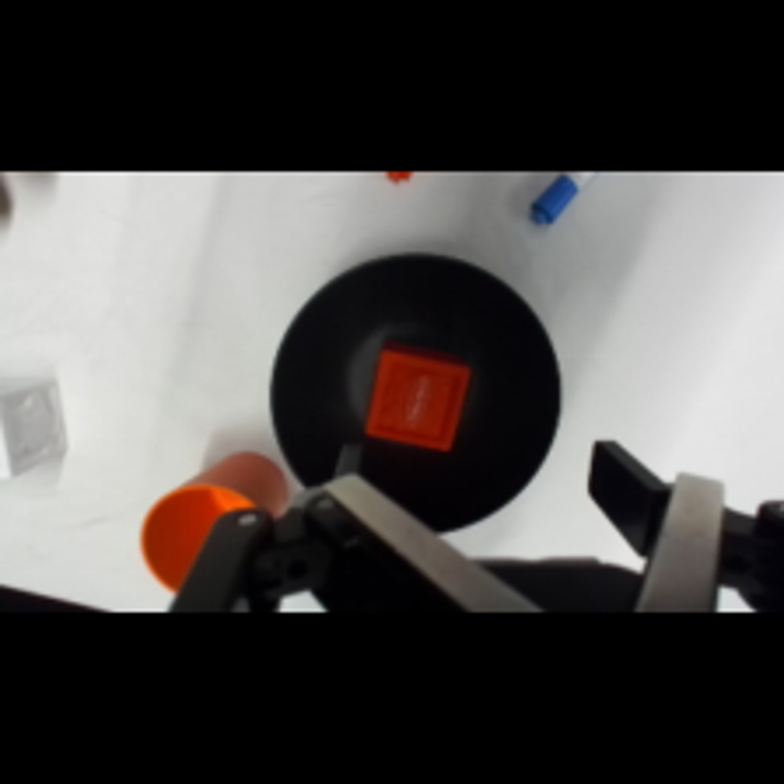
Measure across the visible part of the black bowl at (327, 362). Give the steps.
True size ≈ 17.3 cm
Opposite edges: (288, 339), (555, 433)
Size in the image = √((555 − 288)² + (433 − 339)²) = 283 px
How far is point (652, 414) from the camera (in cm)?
32.7
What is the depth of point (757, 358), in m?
0.319
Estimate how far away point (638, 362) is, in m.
0.317
